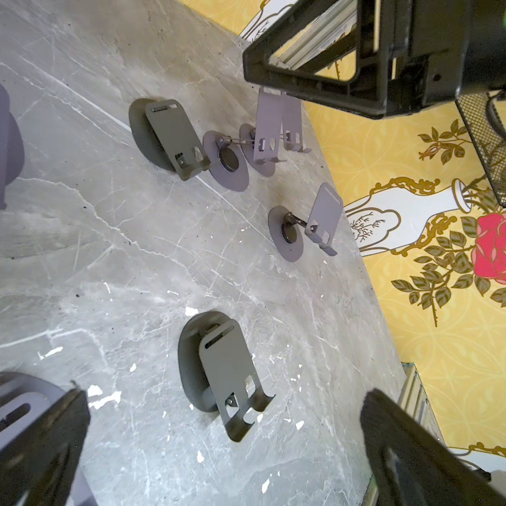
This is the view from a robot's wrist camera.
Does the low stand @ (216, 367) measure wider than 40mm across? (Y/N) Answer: Y.
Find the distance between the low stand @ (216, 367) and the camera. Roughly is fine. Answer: Around 10in.
